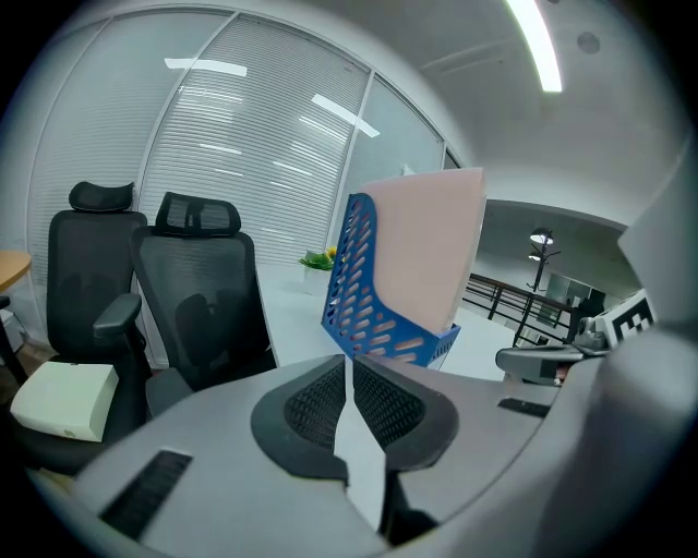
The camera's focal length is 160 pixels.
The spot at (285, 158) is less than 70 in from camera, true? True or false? True
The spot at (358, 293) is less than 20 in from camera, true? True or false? True
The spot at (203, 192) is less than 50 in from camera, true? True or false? True
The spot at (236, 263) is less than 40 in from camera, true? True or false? True
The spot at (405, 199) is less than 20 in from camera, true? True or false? True
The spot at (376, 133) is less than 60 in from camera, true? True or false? True
